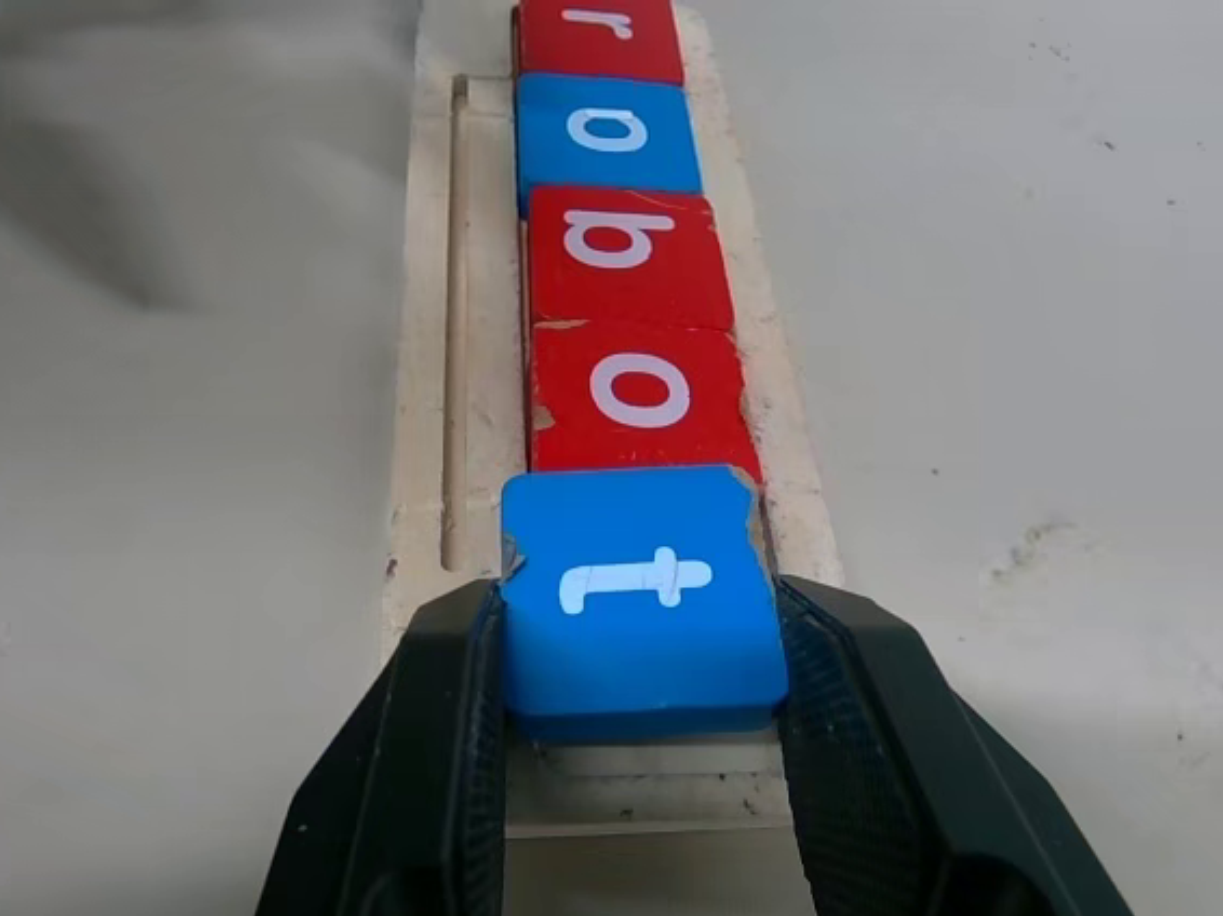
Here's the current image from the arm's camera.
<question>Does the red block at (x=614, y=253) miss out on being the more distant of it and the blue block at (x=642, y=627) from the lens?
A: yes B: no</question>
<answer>B</answer>
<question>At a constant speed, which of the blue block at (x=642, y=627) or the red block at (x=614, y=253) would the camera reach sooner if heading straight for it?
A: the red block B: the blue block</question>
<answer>B</answer>
